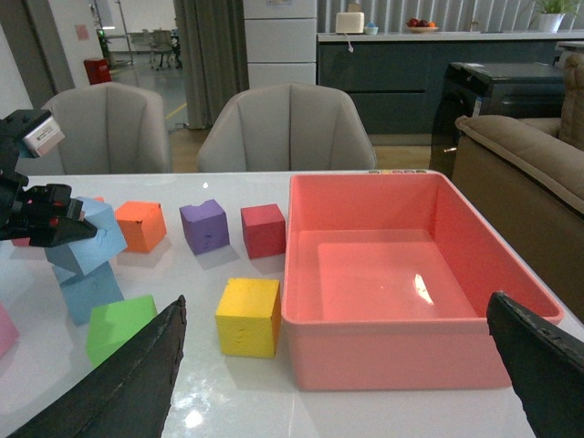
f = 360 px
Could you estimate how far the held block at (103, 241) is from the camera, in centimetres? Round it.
43
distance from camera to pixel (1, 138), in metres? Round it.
0.32
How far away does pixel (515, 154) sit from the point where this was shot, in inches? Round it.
52
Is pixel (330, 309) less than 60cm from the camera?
Yes.
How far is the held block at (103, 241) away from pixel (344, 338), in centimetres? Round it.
30
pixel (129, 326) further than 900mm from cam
No.
